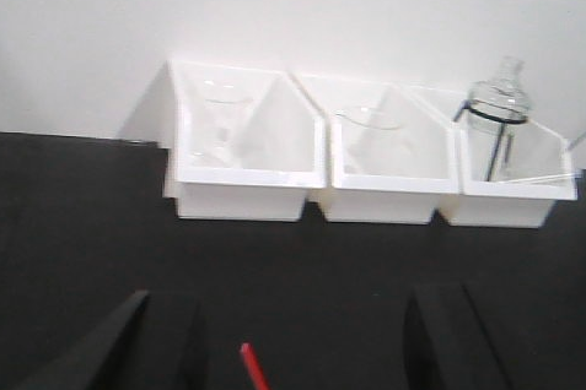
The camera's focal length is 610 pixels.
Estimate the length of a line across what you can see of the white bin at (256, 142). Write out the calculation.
Physical span ≈ 15.4 cm
Edges: (174, 139), (325, 145)
Span in the image = √((325 − 174)² + (145 − 139)²) = 151 px
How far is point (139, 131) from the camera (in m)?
0.781
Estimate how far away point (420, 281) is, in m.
0.594
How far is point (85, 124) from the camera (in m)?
0.757
